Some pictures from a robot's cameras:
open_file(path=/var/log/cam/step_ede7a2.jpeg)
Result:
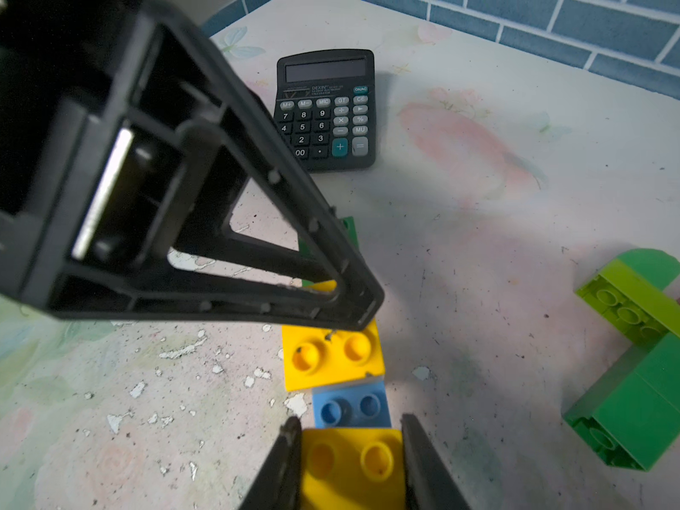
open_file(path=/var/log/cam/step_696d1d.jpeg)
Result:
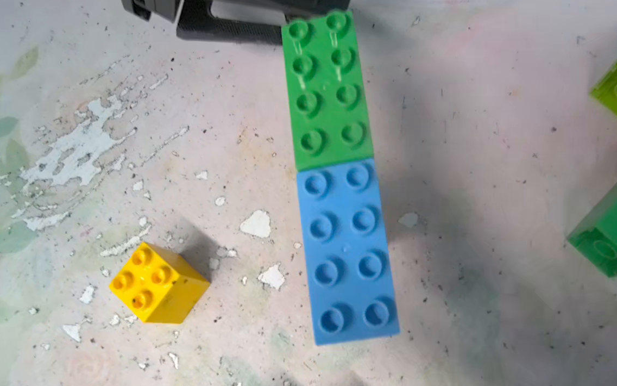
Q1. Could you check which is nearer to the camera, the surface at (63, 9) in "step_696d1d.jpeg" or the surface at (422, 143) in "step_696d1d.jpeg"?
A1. surface at (422, 143) in "step_696d1d.jpeg"

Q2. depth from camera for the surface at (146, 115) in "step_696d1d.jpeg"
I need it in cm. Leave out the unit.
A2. 29.8

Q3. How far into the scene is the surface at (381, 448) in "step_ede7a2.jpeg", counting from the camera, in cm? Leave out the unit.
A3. 7.7

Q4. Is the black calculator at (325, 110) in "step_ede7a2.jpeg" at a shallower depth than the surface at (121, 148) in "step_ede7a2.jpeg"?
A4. No.

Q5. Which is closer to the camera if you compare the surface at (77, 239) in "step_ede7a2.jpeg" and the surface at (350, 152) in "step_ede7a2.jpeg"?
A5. surface at (77, 239) in "step_ede7a2.jpeg"

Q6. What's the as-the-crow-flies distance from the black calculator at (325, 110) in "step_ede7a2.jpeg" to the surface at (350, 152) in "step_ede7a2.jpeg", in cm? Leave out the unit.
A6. 6.4

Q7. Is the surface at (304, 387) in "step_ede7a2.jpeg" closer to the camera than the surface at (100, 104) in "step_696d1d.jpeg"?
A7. Yes.

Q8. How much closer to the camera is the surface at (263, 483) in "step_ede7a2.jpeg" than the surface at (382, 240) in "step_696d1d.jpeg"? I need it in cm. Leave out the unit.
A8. 7.2

